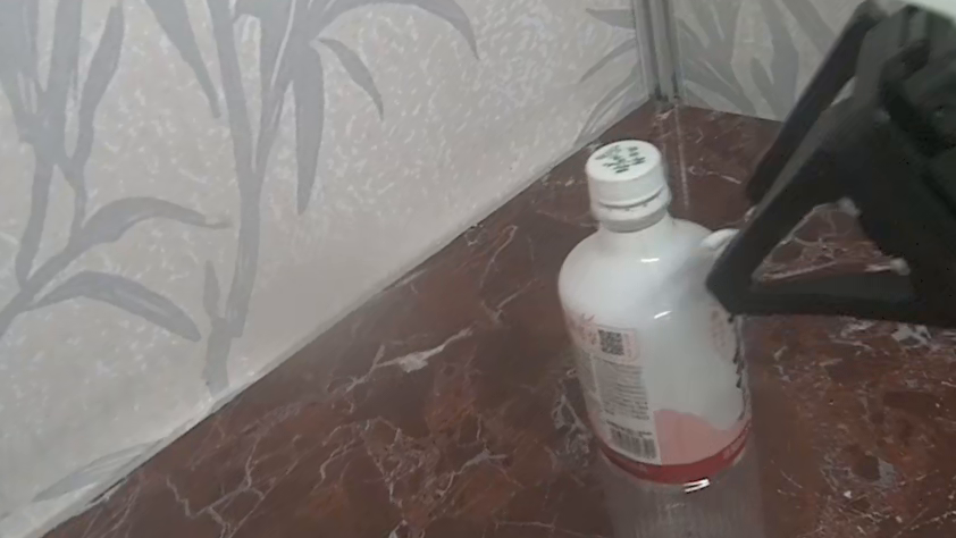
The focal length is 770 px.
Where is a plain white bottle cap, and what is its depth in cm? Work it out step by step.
Position in the image: (630, 194)
Edges: (621, 140), (634, 228)
Apparent size = √((634 - 621)² + (228 - 140)²) = 89 px
Physical size ≈ 3.4 cm
Depth = focal length · physical size / apparent size = 770 · 3.4 / 89 = 29.4 cm
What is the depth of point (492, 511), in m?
0.48
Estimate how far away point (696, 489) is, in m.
0.34
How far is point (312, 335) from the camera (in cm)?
71.2
